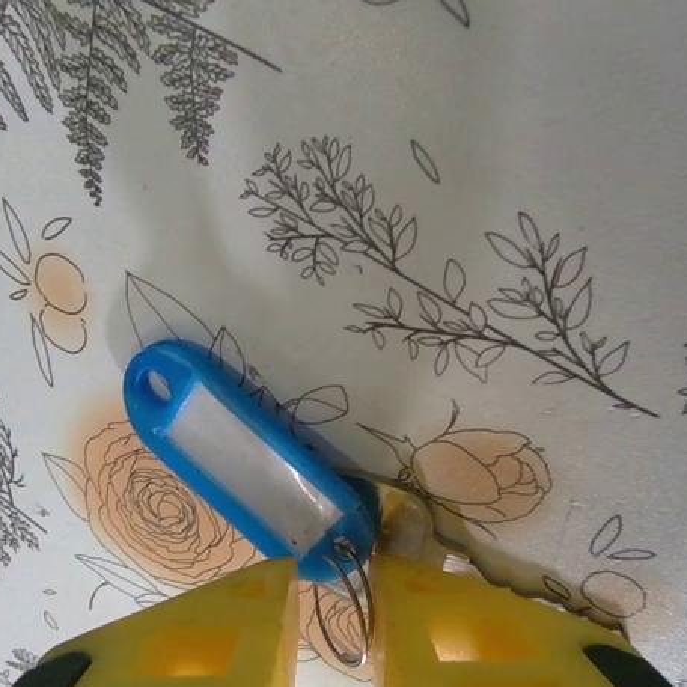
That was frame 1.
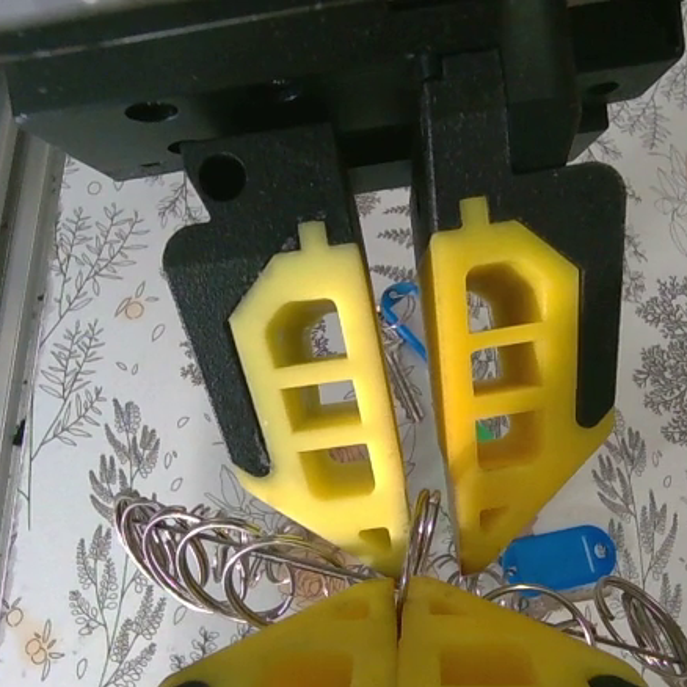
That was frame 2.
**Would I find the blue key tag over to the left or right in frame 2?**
right

